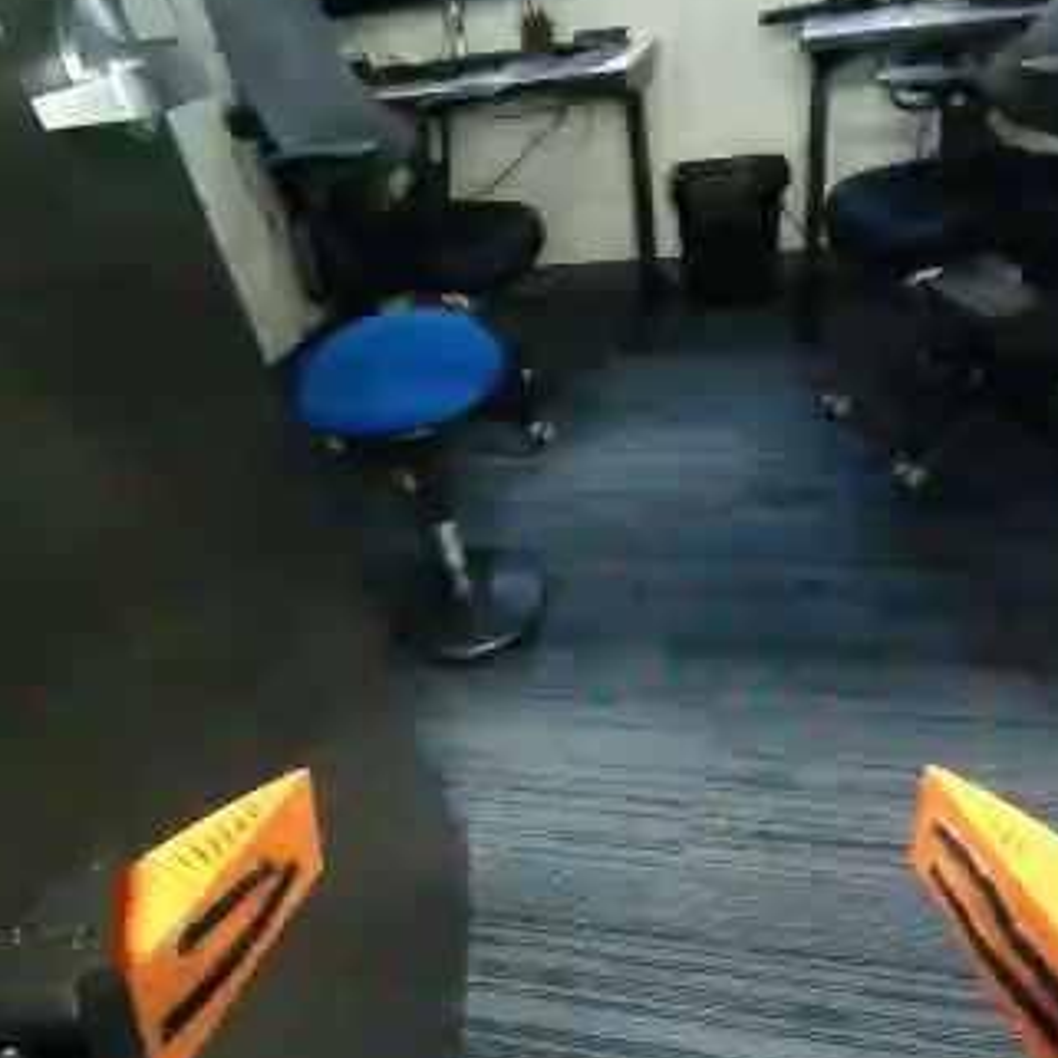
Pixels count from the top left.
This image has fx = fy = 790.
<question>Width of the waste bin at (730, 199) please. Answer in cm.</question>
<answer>32.0 centimeters.</answer>
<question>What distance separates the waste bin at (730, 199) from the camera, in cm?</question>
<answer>247.0 centimeters.</answer>
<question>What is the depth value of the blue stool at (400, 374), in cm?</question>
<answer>116.9 centimeters.</answer>
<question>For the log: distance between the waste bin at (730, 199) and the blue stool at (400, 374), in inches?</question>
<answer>69.0 inches.</answer>
